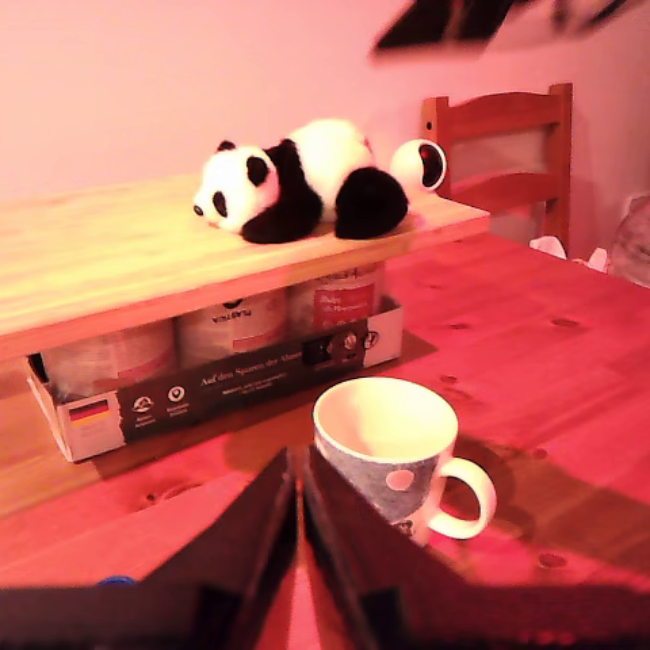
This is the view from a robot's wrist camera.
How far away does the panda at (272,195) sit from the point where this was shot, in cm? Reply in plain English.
Around 47.7 cm.
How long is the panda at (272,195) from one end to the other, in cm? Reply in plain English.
15.4 cm or so.
